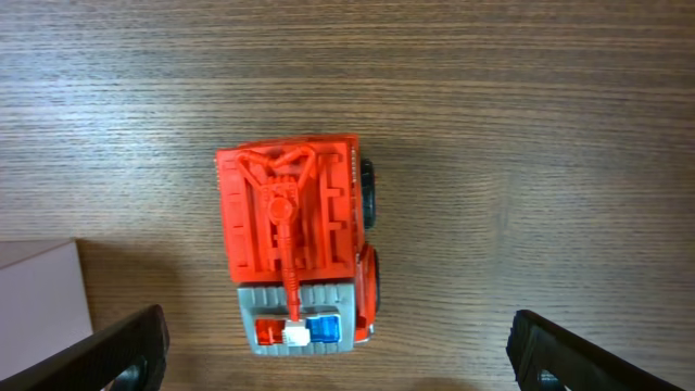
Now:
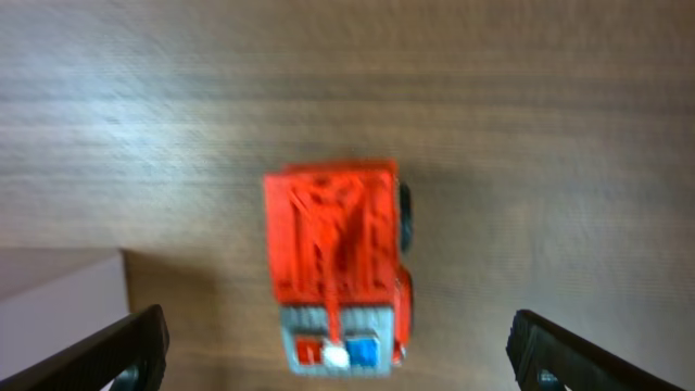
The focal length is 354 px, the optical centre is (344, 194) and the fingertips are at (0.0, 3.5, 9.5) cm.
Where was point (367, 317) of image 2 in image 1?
[329, 294]
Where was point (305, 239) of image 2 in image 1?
[260, 215]
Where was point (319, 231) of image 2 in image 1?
[274, 206]
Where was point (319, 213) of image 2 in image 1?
[273, 186]
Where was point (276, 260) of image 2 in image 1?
[231, 238]
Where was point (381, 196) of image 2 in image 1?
[338, 166]
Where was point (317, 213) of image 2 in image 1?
[271, 187]
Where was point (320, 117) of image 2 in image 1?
[280, 93]
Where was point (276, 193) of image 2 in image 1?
[228, 168]
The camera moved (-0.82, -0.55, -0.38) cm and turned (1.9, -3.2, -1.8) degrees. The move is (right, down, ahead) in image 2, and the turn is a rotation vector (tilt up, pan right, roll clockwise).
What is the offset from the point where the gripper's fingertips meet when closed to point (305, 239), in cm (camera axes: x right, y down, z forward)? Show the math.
In image 1: (260, 215)
Lens distortion: small
Without the rotation = (260, 215) rotated by (-1.9, 3.2, 1.8) degrees = (280, 224)
Parallax in x = 280 - 305 = -25 px
Pixels from centre = 280 - 344 = -64 px
Depth = (focal length * move right - pixels from centre * move ahead) / parallax = (354 * (-0.82) - (-64) * (-0.38)) / (-25) = (-290.28 - 24.32) / (-25) = -314.6 / (-25) = 12.6 cm
Right of the camera = (x - centre x) * depth / focal length = (305 - 344) * 12.6 / 354 = -1.4 cm
Down from the camera = (y - centre y) * depth / focal length = (239 - 194) * 12.6 / 354 = 1.6 cm
From the fingertips = (right, down, depth) - fingertips = (-1.4, 1.6, 12.6) - (0.0, 3.5, 9.5) = (-1.4, -1.9, 3.1) cm
Would closing now pinch that exact spot? no
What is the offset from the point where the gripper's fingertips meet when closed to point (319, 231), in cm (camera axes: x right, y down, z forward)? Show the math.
In image 1: (274, 206)
Lens distortion: small
Without the rotation = (274, 206) rotated by (-1.9, 3.2, 1.8) degrees = (294, 216)
Parallax in x = 294 - 319 = -25 px
Pixels from centre = 294 - 344 = -50 px
Depth = (focal length * move right - pixels from centre * move ahead) / parallax = (354 * (-0.82) - (-50) * (-0.38)) / (-25) = (-290.28 - 19) / (-25) = -309.28 / (-25) = 12.4 cm
Right of the camera = (x - centre x) * depth / focal length = (319 - 344) * 12.4 / 354 = -0.9 cm
Down from the camera = (y - centre y) * depth / focal length = (231 - 194) * 12.4 / 354 = 1.3 cm
From the fingertips = (right, down, depth) - fingertips = (-0.9, 1.3, 12.4) - (0.0, 3.5, 9.5) = (-0.9, -2.2, 2.9) cm
Would closing now pinch that exact spot? no
